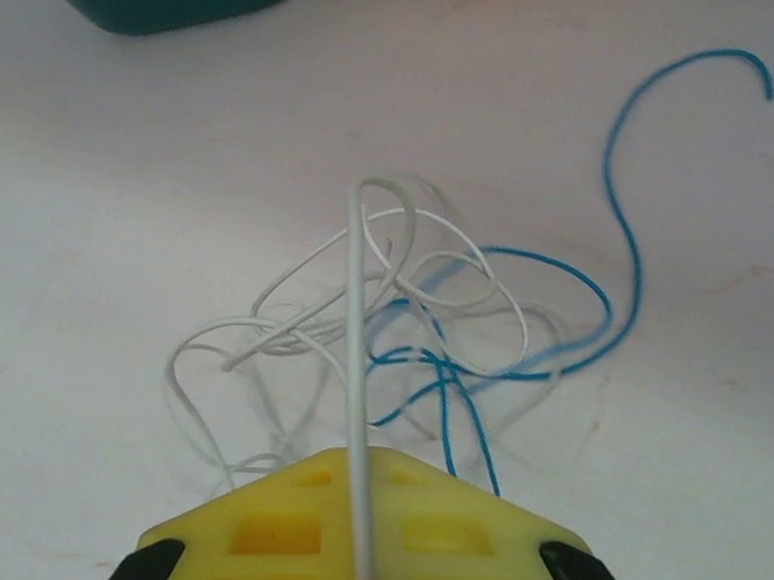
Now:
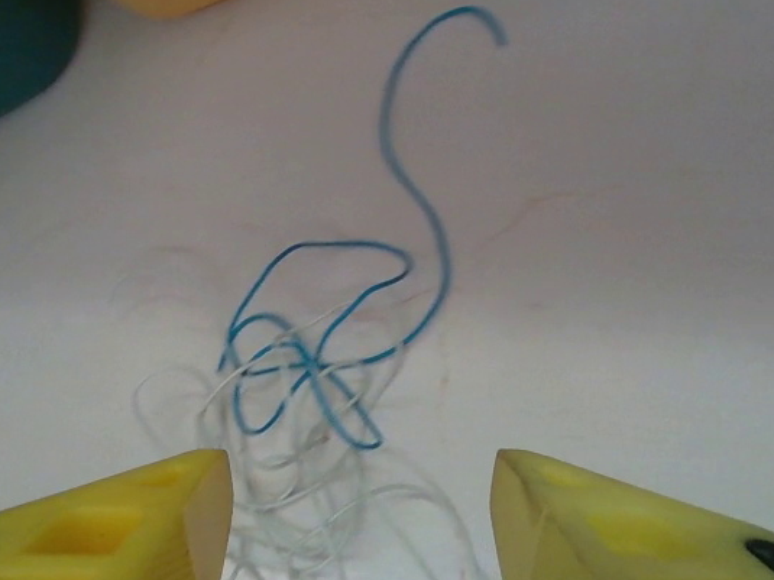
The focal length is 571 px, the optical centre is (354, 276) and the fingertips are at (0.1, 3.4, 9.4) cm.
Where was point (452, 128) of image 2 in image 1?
[685, 166]
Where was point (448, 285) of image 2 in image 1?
[631, 328]
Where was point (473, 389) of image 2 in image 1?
[628, 448]
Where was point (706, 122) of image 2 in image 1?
out of view
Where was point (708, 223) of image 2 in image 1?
out of view
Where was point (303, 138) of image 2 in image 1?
[515, 131]
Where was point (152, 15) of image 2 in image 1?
out of view
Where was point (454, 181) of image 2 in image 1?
[671, 221]
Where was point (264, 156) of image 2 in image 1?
[466, 138]
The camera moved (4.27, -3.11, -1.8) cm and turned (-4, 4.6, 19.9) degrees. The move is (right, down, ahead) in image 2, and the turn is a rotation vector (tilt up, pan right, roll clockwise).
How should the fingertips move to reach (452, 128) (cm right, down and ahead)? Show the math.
Same point in image 1: (685, 166)
Lens distortion: small
With the camera's turn undone = (685, 166) rotated by (4, -4.6, -19.9) degrees = (572, 33)
Shift in x = 572 − 452 = 120 px
Pixels from centre = 572 − 354 = 218 px
Depth = (focal length × move right − pixels from centre × move ahead) ÷ shift = (571 × 4.27 − 218 × (-1.8)) ÷ 120 = (2438.17 − (-392.4)) ÷ 120 = 2830.57 ÷ 120 = 23.6 cm
Right of the camera = (x − centre x) × depth ÷ focal length = (452 − 354) × 23.6 ÷ 571 = 4.1 cm
Down from the camera = (y − centre y) × depth ÷ focal length = (128 − 276) × 23.6 ÷ 571 = -6.1 cm
From the fingertips = (right, down, depth) − fingertips = (4.1, -6.1, 23.6) − (0.1, 3.4, 9.4) = (4.0, -9.5, 14.2) cm
Would closing now pinch that exact spot? no
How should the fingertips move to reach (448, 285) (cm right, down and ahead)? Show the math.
Same point in image 1: (631, 328)
Lens distortion: small
With the camera's turn undone = (631, 328) rotated by (4, -4.6, -19.9) degrees = (572, 201)
Shift in x = 572 − 448 = 124 px
Pixels from centre = 572 − 354 = 218 px
Depth = (focal length × move right − pixels from centre × move ahead) ÷ shift = (571 × 4.27 − 218 × (-1.8)) ÷ 124 = (2438.17 − (-392.4)) ÷ 124 = 2830.57 ÷ 124 = 22.8 cm
Right of the camera = (x − centre x) × depth ÷ focal length = (448 − 354) × 22.8 ÷ 571 = 3.8 cm
Down from the camera = (y − centre y) × depth ÷ focal length = (285 − 276) × 22.8 ÷ 571 = 0.4 cm
From the fingertips = (right, down, depth) − fingertips = (3.8, 0.4, 22.8) − (0.1, 3.4, 9.4) = (3.7, -3.0, 13.4) cm
Would closing now pinch that exact spot? no
